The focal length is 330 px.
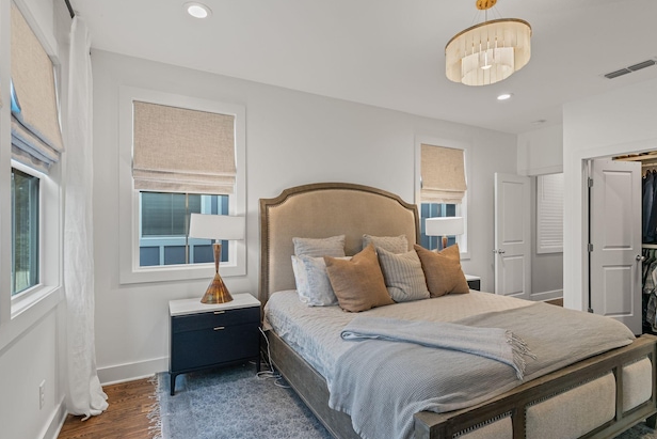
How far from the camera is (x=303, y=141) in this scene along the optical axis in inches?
141

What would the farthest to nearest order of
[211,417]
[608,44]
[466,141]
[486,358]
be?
[466,141], [608,44], [211,417], [486,358]

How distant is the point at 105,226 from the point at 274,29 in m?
2.06

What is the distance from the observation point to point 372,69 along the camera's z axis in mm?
3079

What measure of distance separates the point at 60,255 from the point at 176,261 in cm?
98

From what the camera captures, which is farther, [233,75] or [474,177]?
[474,177]

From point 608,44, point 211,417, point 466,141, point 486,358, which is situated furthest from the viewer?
point 466,141

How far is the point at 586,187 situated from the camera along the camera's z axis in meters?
3.87

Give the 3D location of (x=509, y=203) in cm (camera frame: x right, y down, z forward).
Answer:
(267, -24, 497)

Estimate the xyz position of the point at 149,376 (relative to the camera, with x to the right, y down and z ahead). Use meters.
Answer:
(-1.52, 1.33, 2.83)

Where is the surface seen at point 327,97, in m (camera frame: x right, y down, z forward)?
(-0.01, -1.35, 3.73)

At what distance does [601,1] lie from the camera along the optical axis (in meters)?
2.14

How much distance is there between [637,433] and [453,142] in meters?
3.50

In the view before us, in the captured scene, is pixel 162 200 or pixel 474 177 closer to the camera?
pixel 162 200

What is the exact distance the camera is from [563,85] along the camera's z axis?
345cm

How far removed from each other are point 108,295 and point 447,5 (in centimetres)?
330

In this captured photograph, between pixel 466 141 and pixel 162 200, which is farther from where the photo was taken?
pixel 466 141

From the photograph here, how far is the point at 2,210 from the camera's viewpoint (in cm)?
137

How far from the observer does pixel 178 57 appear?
2.84 meters

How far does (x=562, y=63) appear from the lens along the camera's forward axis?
9.76 ft

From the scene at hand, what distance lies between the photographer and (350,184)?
3.79 meters

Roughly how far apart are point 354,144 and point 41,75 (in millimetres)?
2780

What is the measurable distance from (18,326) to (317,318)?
1.59 meters
